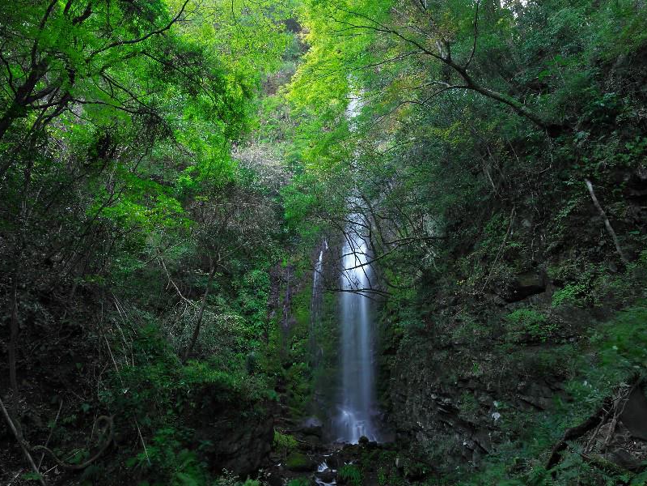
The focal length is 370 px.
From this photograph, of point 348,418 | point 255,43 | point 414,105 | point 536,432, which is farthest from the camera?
point 348,418

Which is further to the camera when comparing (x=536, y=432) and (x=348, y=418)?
(x=348, y=418)

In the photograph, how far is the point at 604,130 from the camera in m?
5.35

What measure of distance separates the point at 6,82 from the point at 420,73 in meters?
6.88

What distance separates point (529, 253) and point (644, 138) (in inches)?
82.8

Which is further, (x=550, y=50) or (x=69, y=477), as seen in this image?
(x=550, y=50)

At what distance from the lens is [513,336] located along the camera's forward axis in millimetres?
5471

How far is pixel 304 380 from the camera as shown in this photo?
11.8m

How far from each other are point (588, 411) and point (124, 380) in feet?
20.1

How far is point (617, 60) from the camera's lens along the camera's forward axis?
213 inches

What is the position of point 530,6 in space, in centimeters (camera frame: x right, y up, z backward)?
(442, 507, -800)

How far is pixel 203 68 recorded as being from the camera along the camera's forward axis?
15.4 ft

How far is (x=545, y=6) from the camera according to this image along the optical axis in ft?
25.1

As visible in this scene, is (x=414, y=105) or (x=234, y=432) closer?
(x=234, y=432)

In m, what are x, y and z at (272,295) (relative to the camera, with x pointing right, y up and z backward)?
(-1.94, -1.97, -14.00)

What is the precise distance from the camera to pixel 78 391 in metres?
5.57

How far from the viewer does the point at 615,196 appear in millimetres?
4989

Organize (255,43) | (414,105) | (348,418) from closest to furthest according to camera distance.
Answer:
1. (255,43)
2. (414,105)
3. (348,418)

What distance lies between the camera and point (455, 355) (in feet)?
23.1

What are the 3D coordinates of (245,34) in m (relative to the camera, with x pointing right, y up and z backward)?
(-1.36, 3.63, -6.46)

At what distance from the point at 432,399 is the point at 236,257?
593 cm

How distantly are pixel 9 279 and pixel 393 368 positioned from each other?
8.53 m

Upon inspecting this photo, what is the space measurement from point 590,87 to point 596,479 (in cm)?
511
